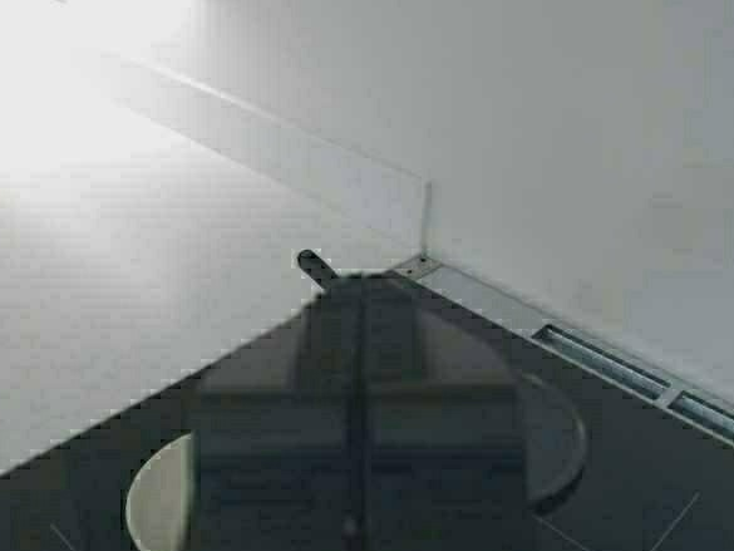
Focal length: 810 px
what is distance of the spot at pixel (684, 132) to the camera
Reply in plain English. Maybe 0.661 m.
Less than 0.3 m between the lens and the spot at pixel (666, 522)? no
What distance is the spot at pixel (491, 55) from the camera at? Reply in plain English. Maybe 0.769 m.
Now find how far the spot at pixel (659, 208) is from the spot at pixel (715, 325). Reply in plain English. Around 0.117 m, point to point.
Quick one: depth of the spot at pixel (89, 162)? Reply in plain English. Somewhere near 1.147 m.
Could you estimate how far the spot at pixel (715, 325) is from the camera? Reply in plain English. It's 0.713 m away.
